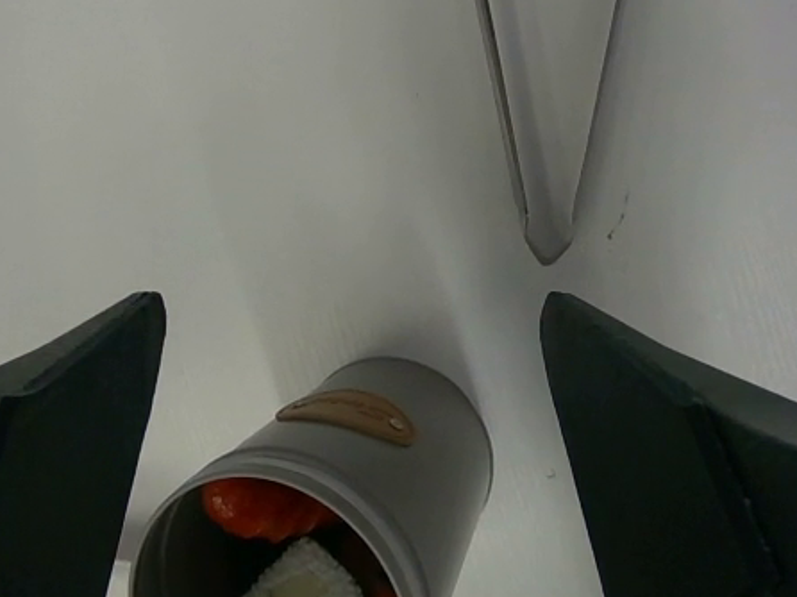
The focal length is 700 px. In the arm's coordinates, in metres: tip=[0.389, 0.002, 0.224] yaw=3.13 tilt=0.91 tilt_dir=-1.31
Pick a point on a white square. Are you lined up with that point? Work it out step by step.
White square: at (299, 588)
Spot straight below the gripper: (494, 252)
Error right in the picture ≈ -0.062 m
Error up in the picture ≈ -0.127 m
Picture right, in the arm's axes = (cos(yaw), sin(yaw)) = (cos(3.13), sin(3.13)) = (-1.000, 0.012)
Picture up, in the arm's axes = (-sin(yaw), cos(yaw)) = (-0.012, -1.000)
Move = error right * picture right + error up * picture up = -0.062 * (-1.000, 0.012) + (-0.127) * (-0.012, -1.000) = (0.064, 0.126) m
New position = tip + move = (0.389, 0.002) + (0.064, 0.126) = (0.453, 0.128) m
Distance to move = sqrt(0.064^2 + 0.126^2) = 0.141 m
Lined up (within 0.02 m)? 0.141 >= 0.02, so no
